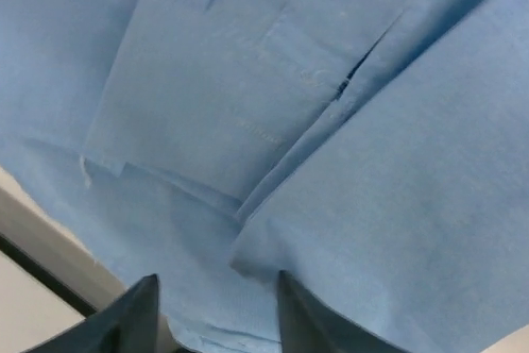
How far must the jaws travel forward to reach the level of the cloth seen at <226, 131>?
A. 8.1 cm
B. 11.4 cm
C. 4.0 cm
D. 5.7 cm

C. 4.0 cm

